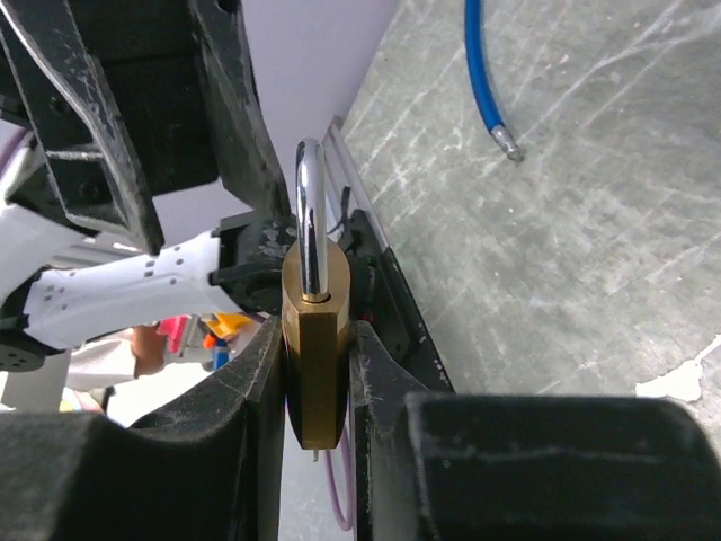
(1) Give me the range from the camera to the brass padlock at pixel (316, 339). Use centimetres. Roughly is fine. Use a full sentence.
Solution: Along the camera's viewing axis, the brass padlock at pixel (316, 339) is 11 centimetres out.
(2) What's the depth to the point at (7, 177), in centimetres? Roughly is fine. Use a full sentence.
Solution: The point at (7, 177) is at a depth of 32 centimetres.
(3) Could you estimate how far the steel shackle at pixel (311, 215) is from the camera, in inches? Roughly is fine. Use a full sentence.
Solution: Seen from the camera, the steel shackle at pixel (311, 215) lies at a depth of 4 inches.
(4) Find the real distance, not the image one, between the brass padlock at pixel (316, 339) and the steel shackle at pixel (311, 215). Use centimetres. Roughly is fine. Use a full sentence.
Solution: The vector from the brass padlock at pixel (316, 339) to the steel shackle at pixel (311, 215) has a length of 3 centimetres.
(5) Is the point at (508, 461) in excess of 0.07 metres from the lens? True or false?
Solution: false
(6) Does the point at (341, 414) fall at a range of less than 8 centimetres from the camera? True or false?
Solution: false
